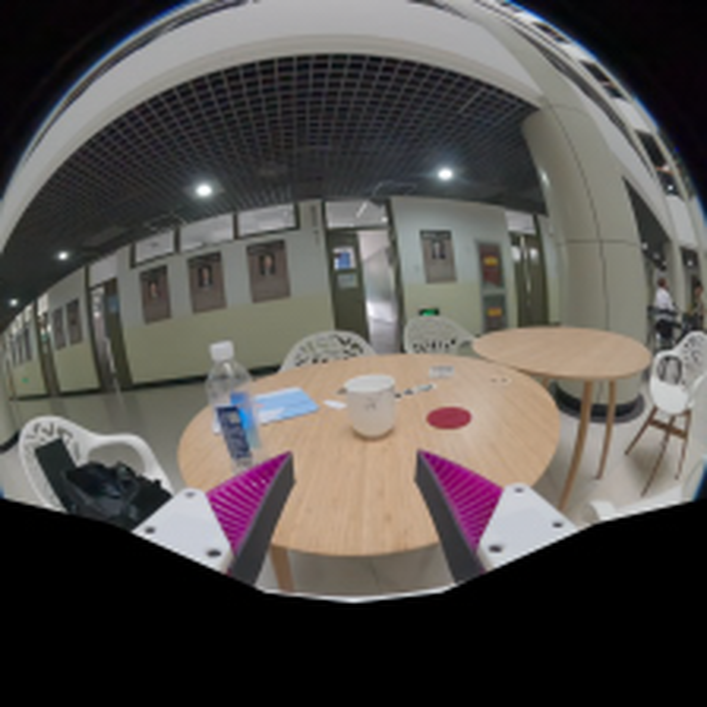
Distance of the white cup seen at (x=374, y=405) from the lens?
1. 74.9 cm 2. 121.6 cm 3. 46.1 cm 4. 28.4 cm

3.

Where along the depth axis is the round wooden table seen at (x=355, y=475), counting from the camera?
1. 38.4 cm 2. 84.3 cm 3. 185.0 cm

1.

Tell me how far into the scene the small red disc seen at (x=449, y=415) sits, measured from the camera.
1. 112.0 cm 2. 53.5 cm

2.

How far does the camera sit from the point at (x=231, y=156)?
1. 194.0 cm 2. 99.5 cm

1.

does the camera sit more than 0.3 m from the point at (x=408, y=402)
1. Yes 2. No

1.

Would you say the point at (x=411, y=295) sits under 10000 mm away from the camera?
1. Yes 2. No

1.

